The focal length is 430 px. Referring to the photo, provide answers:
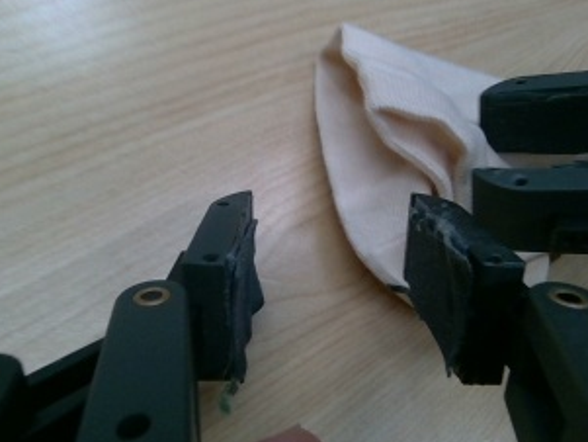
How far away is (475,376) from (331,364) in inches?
1.58

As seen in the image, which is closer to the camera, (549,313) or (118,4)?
(549,313)

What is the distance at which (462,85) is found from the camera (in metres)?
0.153

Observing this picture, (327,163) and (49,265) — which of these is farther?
(327,163)

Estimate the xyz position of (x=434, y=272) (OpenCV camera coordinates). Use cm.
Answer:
(2.7, 1.0, 8.2)

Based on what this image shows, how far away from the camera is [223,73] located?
5.43 inches

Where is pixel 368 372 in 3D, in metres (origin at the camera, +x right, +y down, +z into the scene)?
(0.019, 0.039, 0.108)

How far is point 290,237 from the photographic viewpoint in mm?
118

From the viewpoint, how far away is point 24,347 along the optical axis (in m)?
0.088

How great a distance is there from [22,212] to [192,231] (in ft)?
0.132

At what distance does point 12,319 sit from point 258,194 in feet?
0.217

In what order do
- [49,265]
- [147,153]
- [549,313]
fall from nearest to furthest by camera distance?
[549,313]
[49,265]
[147,153]

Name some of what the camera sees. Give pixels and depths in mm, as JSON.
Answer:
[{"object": "sock", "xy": [383, 153], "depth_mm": 122}]

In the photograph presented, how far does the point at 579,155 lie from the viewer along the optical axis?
12.6 centimetres

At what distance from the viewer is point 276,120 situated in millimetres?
136

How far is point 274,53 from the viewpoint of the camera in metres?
0.149

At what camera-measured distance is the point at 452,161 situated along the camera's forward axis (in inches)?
4.43

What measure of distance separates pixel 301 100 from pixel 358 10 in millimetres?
61
